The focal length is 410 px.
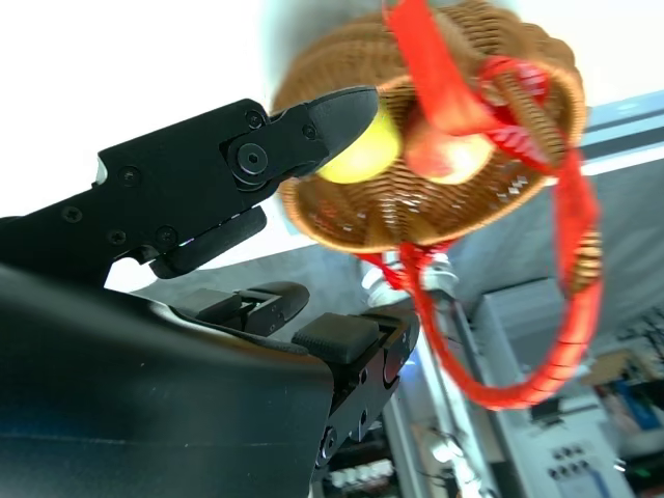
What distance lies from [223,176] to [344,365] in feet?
0.203

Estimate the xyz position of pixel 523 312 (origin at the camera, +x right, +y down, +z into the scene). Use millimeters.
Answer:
(1284, 415, 2775)

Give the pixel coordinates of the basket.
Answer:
(415,223)

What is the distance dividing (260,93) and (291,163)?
20.0 cm

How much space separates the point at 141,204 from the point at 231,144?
22 millimetres

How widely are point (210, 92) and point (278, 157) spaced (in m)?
0.200

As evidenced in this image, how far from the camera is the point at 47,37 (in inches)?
8.35

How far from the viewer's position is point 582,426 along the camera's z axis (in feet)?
10.110

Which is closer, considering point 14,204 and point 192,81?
point 192,81

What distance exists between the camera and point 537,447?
3.065 m

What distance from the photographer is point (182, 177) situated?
7.8cm

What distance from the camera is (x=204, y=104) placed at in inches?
10.59

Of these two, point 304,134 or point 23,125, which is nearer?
point 304,134

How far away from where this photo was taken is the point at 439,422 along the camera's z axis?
1782 mm

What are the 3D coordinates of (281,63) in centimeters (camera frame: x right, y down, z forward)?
(-3.3, -11.7, 25.4)

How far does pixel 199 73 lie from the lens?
0.815ft

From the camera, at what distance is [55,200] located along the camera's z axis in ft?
1.042

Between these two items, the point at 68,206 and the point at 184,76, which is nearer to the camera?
the point at 68,206
